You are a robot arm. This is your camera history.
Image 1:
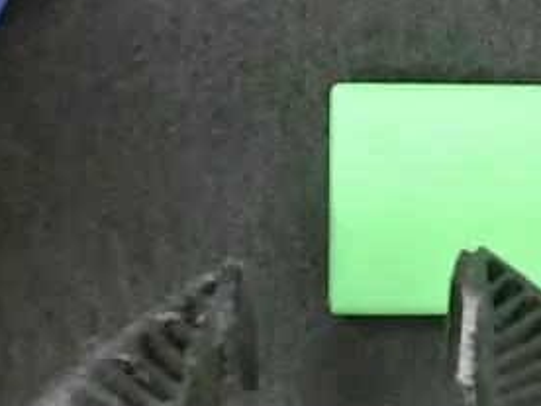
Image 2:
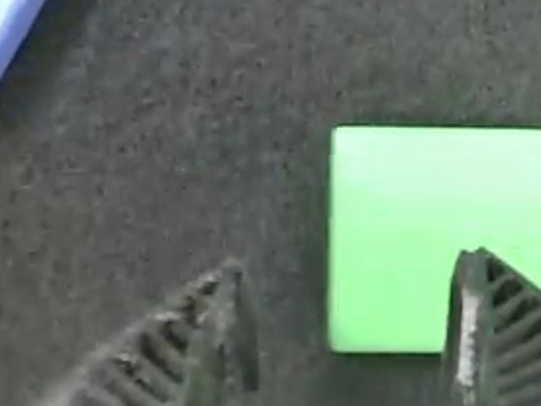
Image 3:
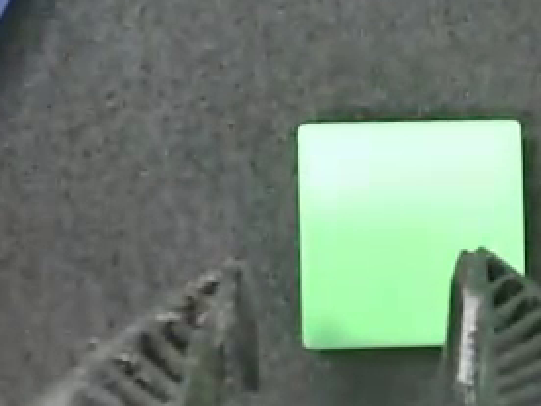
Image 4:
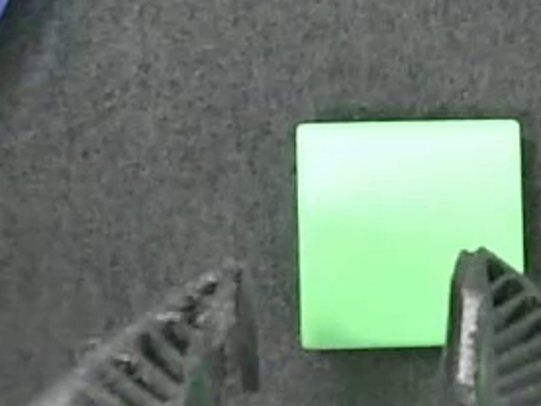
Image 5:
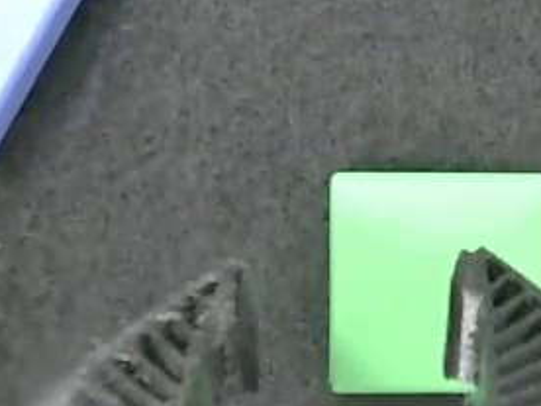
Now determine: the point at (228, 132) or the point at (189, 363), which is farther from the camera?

The point at (228, 132)

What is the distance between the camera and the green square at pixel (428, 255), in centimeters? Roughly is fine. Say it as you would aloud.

Fourteen centimetres

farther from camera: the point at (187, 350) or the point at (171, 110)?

The point at (171, 110)

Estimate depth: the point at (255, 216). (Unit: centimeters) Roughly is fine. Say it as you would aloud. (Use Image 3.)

Fifteen centimetres

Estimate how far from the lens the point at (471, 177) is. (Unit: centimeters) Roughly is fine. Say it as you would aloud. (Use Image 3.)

Fourteen centimetres

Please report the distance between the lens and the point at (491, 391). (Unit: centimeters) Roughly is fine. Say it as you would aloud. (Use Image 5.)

Ten centimetres

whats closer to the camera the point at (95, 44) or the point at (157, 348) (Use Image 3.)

The point at (157, 348)

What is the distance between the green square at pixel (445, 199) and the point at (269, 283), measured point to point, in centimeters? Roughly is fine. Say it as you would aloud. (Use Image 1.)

Three centimetres

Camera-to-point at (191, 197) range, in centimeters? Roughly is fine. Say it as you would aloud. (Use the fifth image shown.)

Fifteen centimetres

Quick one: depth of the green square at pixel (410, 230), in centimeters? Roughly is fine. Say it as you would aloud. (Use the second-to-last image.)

Fourteen centimetres

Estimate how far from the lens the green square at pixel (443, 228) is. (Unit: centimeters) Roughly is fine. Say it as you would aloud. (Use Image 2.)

Fourteen centimetres

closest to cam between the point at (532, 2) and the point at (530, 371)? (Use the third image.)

The point at (530, 371)

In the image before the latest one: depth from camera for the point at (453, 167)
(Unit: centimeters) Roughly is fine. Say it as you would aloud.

Fourteen centimetres

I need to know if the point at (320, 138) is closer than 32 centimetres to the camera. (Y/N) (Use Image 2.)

Y

